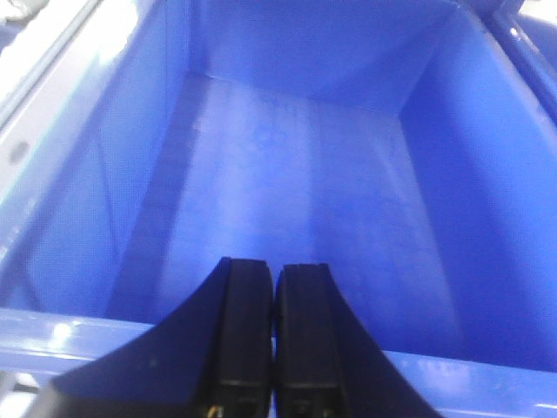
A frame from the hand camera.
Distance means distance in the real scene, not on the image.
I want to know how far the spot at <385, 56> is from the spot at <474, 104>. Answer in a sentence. I get 16.0 cm.
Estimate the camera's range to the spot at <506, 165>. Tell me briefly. Maybe 37.2 cm.
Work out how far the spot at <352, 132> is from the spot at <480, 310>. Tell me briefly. ~28.0 cm
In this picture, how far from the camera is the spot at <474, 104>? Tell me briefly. Depth: 43.8 cm.
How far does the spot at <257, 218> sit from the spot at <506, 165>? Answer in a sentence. It comes to 23.2 cm.
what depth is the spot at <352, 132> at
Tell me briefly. 57.5 cm from the camera.
